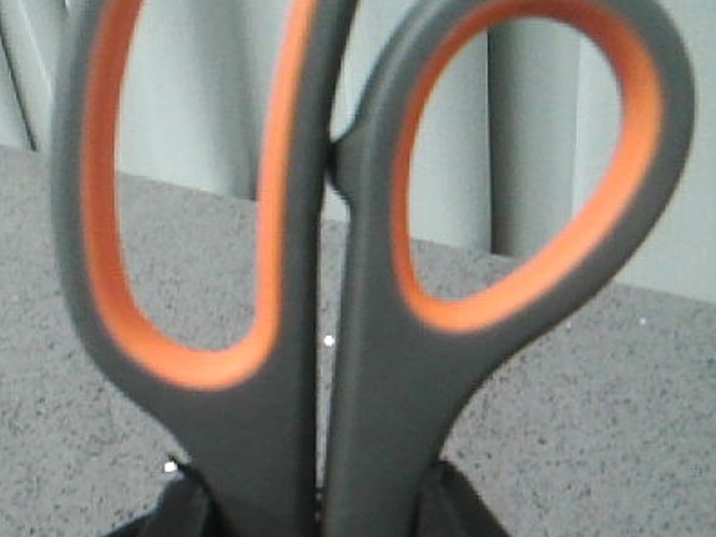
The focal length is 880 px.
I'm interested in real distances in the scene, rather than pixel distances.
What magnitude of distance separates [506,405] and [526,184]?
145 millimetres

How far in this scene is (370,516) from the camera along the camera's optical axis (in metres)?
0.104

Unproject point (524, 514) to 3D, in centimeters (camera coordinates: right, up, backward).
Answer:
(5.5, -8.1, -29.2)

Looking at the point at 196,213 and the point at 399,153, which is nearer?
the point at 399,153

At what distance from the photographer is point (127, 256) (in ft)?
1.537

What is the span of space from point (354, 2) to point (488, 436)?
25.4 centimetres

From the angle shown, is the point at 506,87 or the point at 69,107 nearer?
the point at 69,107

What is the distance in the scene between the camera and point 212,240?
0.479m

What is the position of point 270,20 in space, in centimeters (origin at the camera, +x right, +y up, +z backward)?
(-4.9, 13.8, -50.2)

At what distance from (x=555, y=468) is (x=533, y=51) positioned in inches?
7.89

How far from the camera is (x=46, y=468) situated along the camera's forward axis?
32.0cm

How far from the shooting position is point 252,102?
52.9cm

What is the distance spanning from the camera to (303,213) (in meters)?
0.095

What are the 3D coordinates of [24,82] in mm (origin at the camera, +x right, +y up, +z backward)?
(-223, 124, -593)

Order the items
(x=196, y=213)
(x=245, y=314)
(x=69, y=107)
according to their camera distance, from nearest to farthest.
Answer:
1. (x=69, y=107)
2. (x=245, y=314)
3. (x=196, y=213)

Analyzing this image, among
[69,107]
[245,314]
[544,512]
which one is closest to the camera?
[69,107]

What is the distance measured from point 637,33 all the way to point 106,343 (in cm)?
6.5

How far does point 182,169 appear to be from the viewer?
0.546 meters

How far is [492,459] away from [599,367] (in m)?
0.073

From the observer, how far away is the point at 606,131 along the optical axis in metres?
0.393

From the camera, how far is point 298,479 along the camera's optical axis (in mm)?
102

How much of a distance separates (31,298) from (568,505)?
0.902ft

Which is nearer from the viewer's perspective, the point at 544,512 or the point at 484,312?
the point at 484,312
